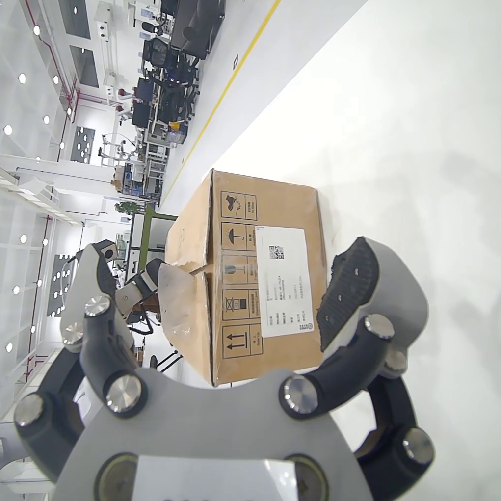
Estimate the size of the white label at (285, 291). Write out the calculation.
Physical size ≈ 13.2 cm
Endpoints: (281, 227), (288, 335)
Apparent size = √((288 − 281)² + (335 − 227)²) = 108 px
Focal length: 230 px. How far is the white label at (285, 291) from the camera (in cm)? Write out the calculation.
Distance = focal length × physical size ÷ apparent size = 230 × 13.2 ÷ 108 = 28.1 cm
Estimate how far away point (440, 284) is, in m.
0.189
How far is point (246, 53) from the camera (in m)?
2.277
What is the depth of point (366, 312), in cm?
7.1
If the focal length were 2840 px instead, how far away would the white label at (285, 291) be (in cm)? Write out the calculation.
Distance = focal length × physical size ÷ apparent size = 2840 × 13.2 ÷ 108 = 347.1 cm
